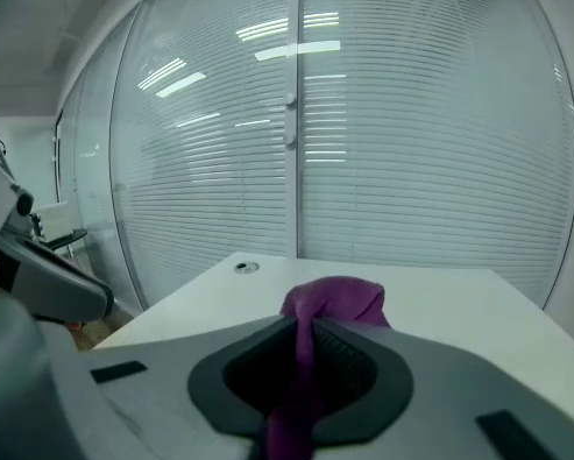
Q: Find the distance between the blinds at (x=418, y=157) and the camera. Measure in mm.
A: The picture puts the blinds at (x=418, y=157) at a depth of 362 millimeters.
Q: How much is the distance from the blinds at (x=418, y=157) to point (x=339, y=158)? Measure in mm.
A: The blinds at (x=418, y=157) and point (x=339, y=158) are 214 millimeters apart.
Q: does the camera sit more than 800 millimeters from point (x=203, y=89)
Yes or no?
A: no
Q: Estimate how far point (x=418, y=227) lies from point (x=448, y=312) in the physical scene. Measure in mm.
A: In the real scene, point (x=448, y=312) and point (x=418, y=227) are separated by 244 millimeters, point to point.
Q: which one closer to camera, point (x=448, y=312) or point (x=418, y=227)?
A: From the camera's viewpoint, the closer of point (x=448, y=312) and point (x=418, y=227) is point (x=448, y=312).
Q: As seen in the photo, which lies farther from the camera: point (x=245, y=142) or point (x=419, y=129)?
A: Depth comparison of point (x=245, y=142) and point (x=419, y=129): the farther is point (x=245, y=142).
